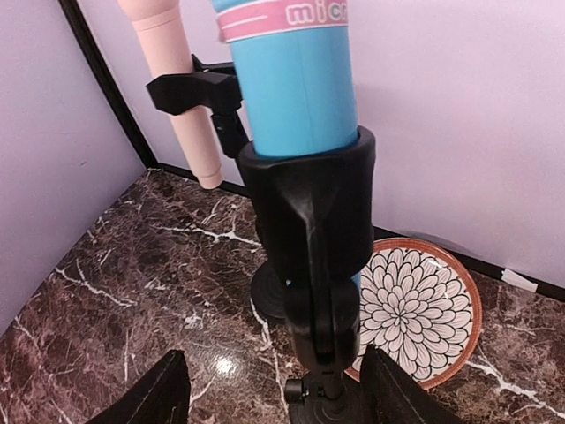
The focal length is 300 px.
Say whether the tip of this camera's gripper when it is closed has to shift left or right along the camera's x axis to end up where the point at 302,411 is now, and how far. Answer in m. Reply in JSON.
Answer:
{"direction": "right", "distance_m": 0.031}

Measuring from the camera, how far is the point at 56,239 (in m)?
0.60

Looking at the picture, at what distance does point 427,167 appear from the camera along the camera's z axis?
1.104ft

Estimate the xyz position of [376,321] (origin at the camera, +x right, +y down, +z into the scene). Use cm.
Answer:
(12.8, 13.6, 34.9)

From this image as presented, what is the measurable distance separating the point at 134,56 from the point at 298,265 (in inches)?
23.01

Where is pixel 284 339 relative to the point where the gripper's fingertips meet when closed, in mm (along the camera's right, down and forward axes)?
(13, 113, 276)

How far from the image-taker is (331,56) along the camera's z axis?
0.07m

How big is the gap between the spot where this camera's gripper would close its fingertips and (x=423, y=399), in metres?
0.05

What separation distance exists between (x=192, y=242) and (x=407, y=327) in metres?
0.37

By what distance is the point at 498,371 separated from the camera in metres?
0.26

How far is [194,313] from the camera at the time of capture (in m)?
0.42

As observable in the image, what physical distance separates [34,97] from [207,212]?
1.518 ft

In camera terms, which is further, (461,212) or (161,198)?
(161,198)

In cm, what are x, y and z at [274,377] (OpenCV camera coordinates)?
(0.0, 20.4, 33.8)

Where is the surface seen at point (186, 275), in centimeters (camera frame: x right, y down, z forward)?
(-14.3, 10.2, 47.5)

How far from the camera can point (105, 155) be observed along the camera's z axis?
665mm

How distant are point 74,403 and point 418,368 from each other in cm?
50.0

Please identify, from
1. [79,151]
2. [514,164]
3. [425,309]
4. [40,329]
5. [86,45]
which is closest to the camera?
[514,164]

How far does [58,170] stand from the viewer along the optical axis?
0.57 m

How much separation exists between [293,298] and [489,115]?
29.0 cm

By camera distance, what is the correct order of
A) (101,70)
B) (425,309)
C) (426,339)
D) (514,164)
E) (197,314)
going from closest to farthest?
(514,164), (426,339), (425,309), (197,314), (101,70)

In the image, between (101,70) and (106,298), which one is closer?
(106,298)

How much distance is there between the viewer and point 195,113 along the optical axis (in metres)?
0.23

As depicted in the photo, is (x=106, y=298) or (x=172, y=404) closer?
(x=172, y=404)

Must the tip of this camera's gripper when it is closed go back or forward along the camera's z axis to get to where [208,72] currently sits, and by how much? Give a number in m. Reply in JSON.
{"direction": "forward", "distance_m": 0.098}

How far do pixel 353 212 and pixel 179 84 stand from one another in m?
0.17

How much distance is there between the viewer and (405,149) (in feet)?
1.11
